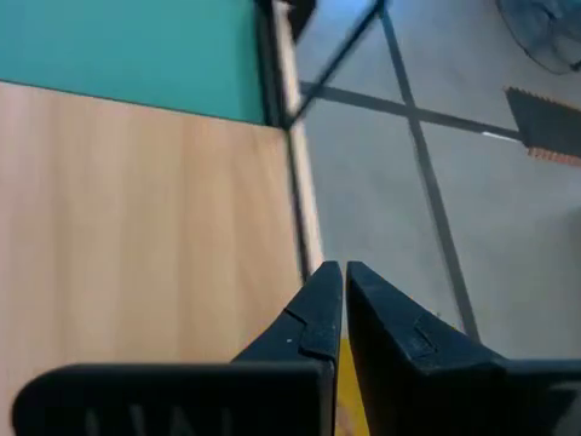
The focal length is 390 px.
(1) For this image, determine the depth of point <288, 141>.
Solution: 31.0cm
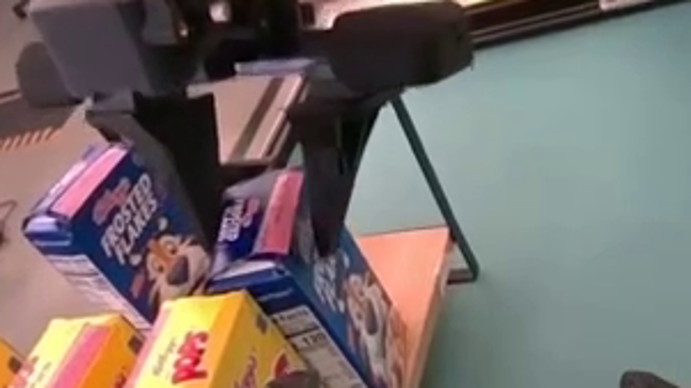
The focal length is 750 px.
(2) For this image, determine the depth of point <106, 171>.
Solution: 43.0cm
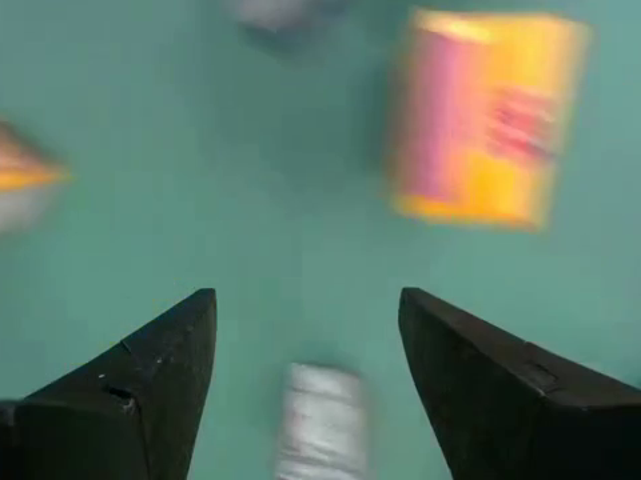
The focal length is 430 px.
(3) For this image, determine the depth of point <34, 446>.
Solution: 3.6cm
